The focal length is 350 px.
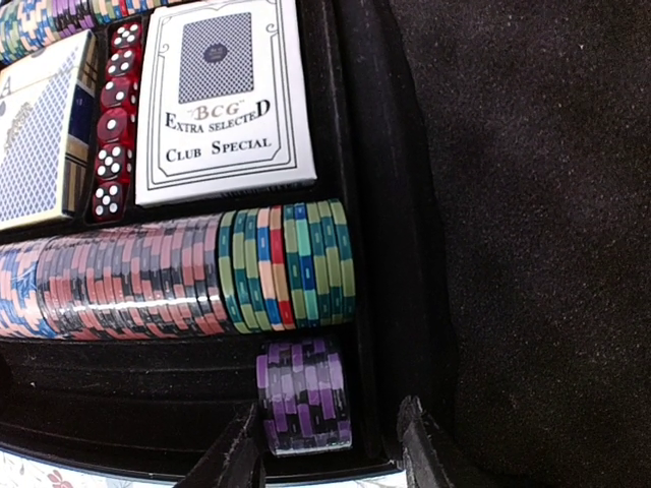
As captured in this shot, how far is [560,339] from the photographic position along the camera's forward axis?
6.6 cm

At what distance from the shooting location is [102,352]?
0.382 feet

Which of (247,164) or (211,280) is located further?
(247,164)

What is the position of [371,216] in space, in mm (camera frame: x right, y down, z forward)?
(13, -8, 101)

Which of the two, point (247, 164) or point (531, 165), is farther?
point (247, 164)

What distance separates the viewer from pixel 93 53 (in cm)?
11.9

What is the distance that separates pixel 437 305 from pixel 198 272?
6.9cm

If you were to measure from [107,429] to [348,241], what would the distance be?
12.4cm

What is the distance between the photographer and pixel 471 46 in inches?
3.20

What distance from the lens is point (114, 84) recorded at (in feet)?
0.392

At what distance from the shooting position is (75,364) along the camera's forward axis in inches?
4.59

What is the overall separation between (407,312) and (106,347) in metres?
0.116

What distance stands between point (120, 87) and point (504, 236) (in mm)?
153

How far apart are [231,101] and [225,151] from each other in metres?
0.020

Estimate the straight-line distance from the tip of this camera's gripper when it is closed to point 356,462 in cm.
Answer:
2.4

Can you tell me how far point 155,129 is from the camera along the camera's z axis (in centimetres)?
11.1

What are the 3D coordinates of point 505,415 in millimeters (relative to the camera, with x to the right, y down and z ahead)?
(50, 48, 80)

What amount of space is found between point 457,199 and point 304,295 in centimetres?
5.1

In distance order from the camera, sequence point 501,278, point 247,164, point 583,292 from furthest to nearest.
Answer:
point 247,164 > point 501,278 > point 583,292

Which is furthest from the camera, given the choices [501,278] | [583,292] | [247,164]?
[247,164]

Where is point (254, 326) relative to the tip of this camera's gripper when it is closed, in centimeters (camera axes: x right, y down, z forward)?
(-2.2, -2.8, 0.5)

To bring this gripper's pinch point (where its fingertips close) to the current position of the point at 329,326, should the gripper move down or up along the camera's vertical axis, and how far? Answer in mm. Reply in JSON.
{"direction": "up", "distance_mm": 26}

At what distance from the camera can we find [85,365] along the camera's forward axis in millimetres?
117

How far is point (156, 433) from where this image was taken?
4.33 inches

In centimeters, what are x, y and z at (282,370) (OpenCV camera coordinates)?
(-1.3, 3.7, 9.4)

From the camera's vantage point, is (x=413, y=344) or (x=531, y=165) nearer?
(x=531, y=165)

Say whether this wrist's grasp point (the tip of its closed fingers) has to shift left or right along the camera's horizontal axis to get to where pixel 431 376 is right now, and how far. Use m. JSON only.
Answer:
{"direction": "right", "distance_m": 0.030}
